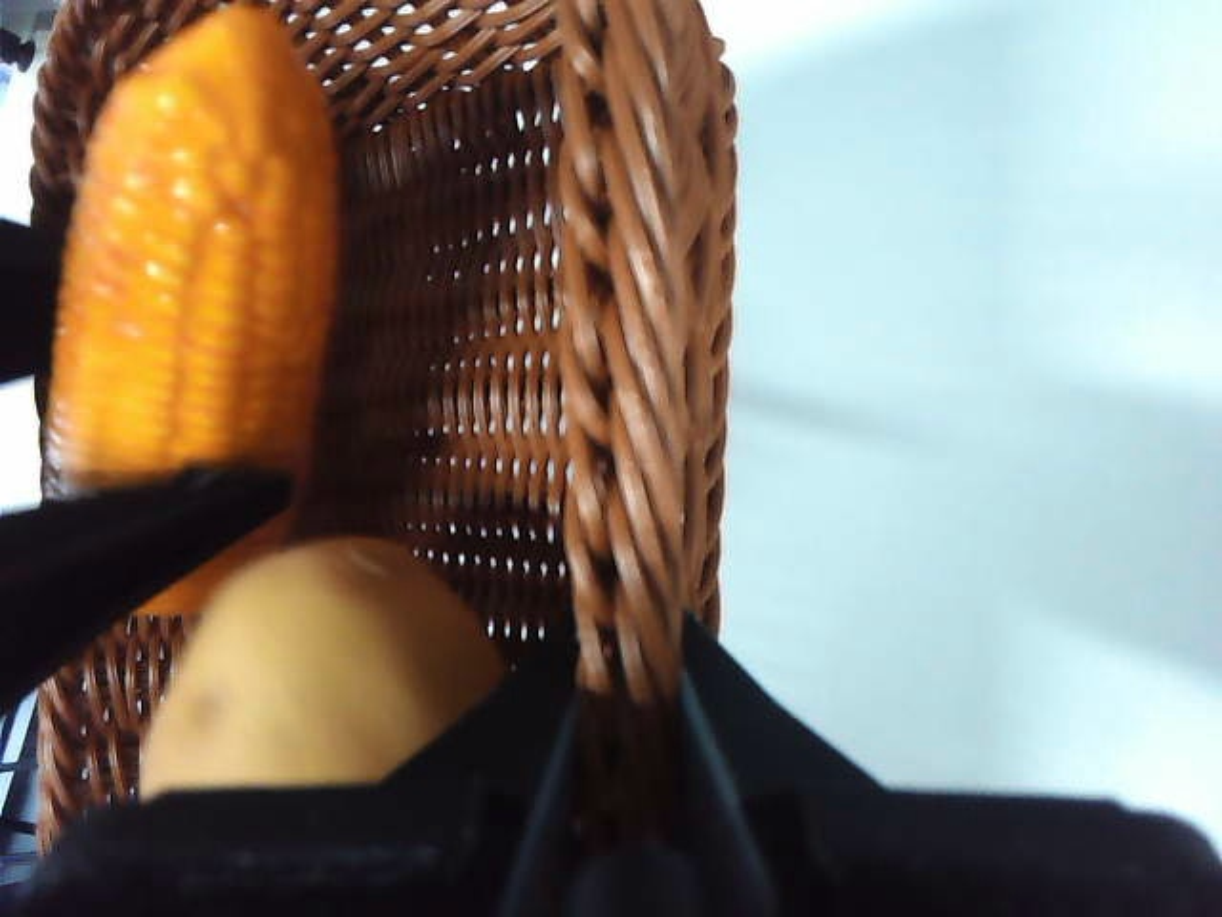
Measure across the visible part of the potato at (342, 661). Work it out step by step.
Physical size ≈ 5.0 cm
Endpoints: (172, 672), (496, 652)
Size in the image = √((496 - 172)² + (672 - 652)²) = 325 px
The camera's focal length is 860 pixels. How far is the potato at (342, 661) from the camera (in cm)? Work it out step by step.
Depth = focal length · physical size / size in the image = 860 · 5.0 / 325 = 13.2 cm
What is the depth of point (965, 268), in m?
0.279
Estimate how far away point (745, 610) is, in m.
0.304
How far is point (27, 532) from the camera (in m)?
0.143
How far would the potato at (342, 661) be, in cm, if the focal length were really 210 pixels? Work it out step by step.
Depth = focal length · physical size / size in the image = 210 · 5.0 / 325 = 3.2 cm
